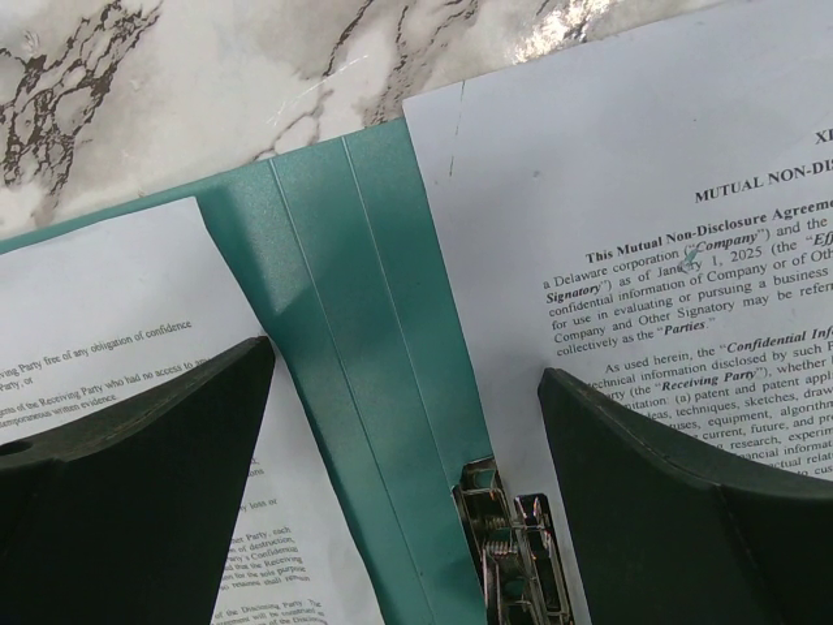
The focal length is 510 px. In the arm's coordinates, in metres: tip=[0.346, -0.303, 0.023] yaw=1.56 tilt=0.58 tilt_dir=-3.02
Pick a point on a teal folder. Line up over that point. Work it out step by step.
Teal folder: at (322, 228)
Going straight down, the gripper lands at: (401, 373)
Error right in the image ≈ -0.021 m
Error up in the image ≈ 0.044 m
Image right, in the arm's axes = (cos(yaw), sin(yaw)) = (cos(1.56), sin(1.56)) = (0.011, 1.000)
Image up, in the arm's axes = (-sin(yaw), cos(yaw)) = (-1.000, 0.011)
Move = error right * image right + error up * image up = -0.021 * (0.011, 1.000) + 0.044 * (-1.000, 0.011) = (-0.044, -0.021) m
Goal = tip + move = (0.346, -0.303) + (-0.044, -0.021) = (0.302, -0.324) m
Length of the move = sqrt((-0.044)^2 + (-0.021)^2) = 0.049 m
Lined up to begin with (within 0.02 m)? 0.049 >= 0.02, so no
